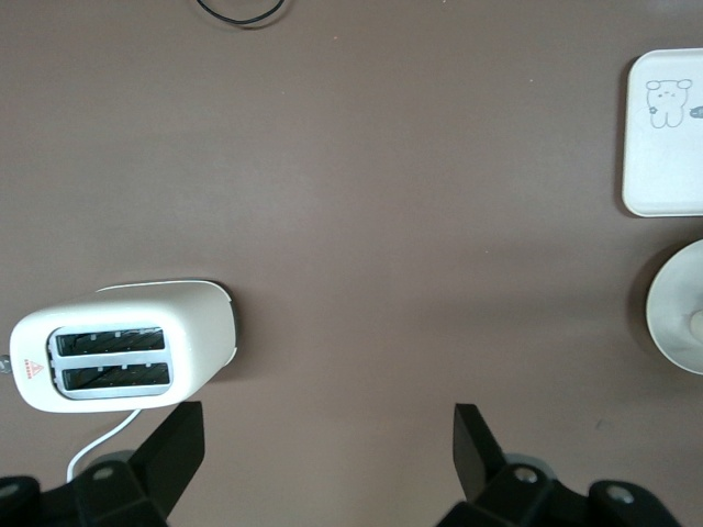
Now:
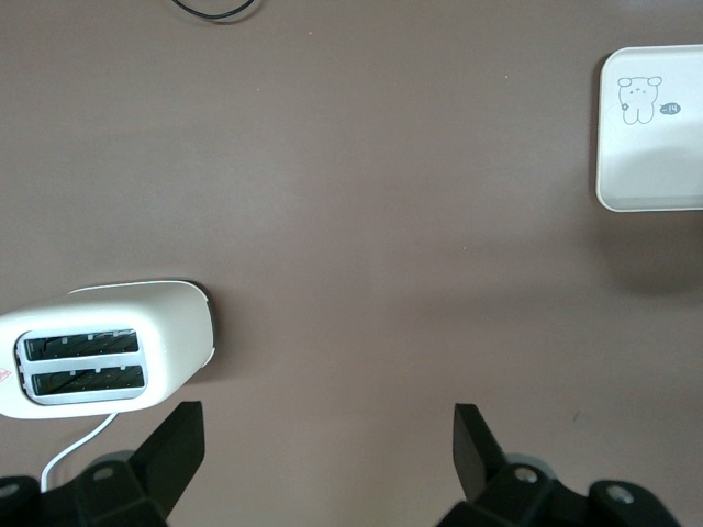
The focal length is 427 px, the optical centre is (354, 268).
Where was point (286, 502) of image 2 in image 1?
[304, 502]
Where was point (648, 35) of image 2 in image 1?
[679, 37]
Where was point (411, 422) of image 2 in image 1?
[430, 425]
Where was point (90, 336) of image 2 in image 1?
[117, 333]
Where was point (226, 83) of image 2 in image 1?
[252, 87]
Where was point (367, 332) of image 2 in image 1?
[387, 334]
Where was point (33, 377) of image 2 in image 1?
[64, 371]
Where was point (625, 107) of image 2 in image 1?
[653, 110]
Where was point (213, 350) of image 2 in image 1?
[235, 350]
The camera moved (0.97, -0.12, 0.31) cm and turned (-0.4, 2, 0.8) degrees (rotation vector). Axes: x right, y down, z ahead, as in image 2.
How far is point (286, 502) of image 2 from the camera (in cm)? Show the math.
Same point in image 1: (304, 502)
Lens distortion: small
Without the rotation = (304, 502) rotated by (0.4, -2, -0.8) degrees = (292, 500)
Parallax in x = 292 - 286 = 6 px, too small to triangulate
Depth ≈ 66.1 cm
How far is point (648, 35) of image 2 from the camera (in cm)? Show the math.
Same point in image 1: (679, 37)
Lens distortion: small
Without the rotation = (679, 37) rotated by (0.4, -2, -0.8) degrees = (654, 35)
Parallax in x = 654 - 648 = 6 px, too small to triangulate
Depth ≈ 57.7 cm
